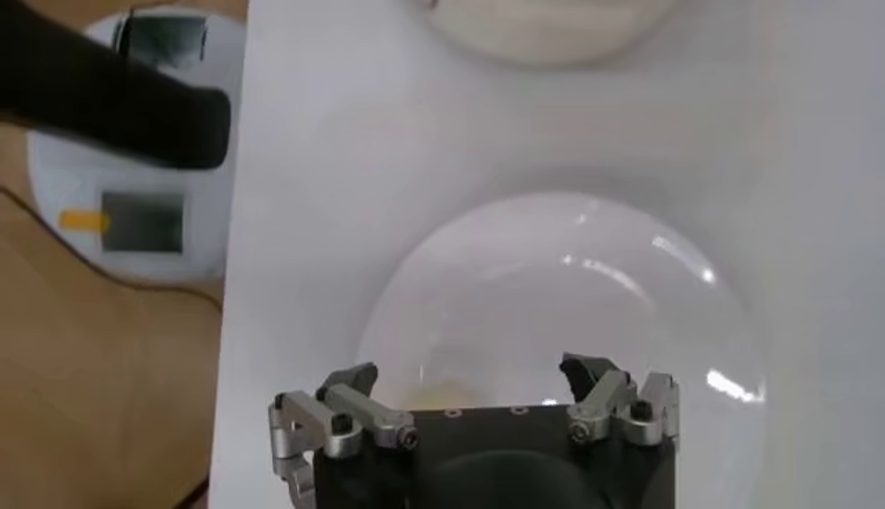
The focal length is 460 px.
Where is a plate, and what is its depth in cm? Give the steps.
Location: (551, 274)
Edge pixels: (400, 267), (763, 395)
Size in pixels = √((763 - 400)² + (395 - 267)²) = 385 px
True size ≈ 31.6 cm
Depth = focal length × true size / size in pixels = 460 × 31.6 / 385 = 37.8 cm
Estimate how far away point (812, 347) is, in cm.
38.3
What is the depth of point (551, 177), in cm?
39.2
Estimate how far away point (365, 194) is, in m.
0.38
